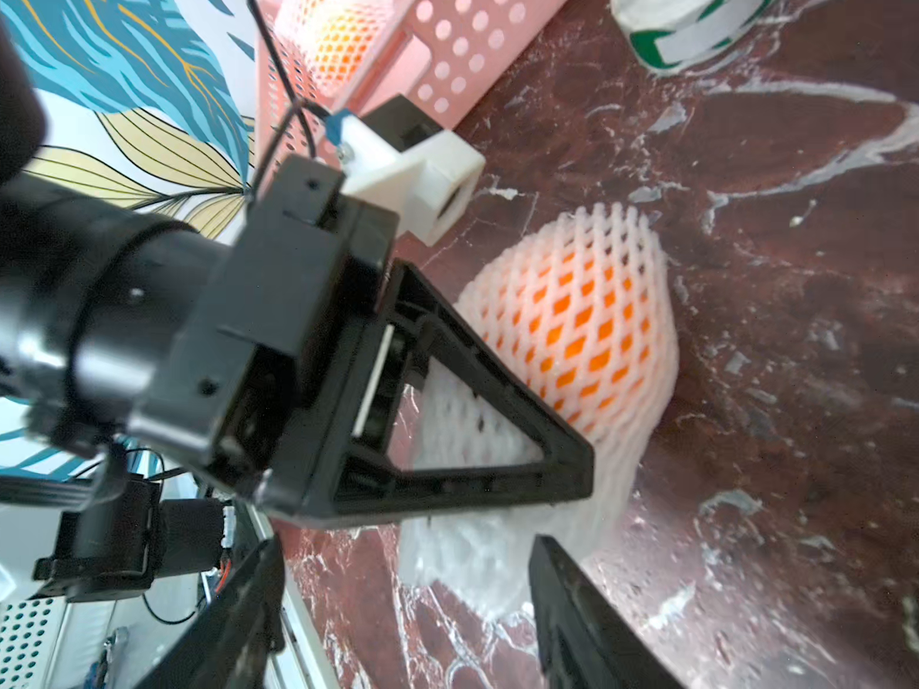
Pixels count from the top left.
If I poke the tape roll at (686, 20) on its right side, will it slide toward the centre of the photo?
yes
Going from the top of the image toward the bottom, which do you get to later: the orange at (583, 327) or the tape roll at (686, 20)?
the orange
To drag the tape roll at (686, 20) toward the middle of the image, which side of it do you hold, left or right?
left
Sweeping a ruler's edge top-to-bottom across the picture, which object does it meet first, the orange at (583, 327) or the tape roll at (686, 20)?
the tape roll
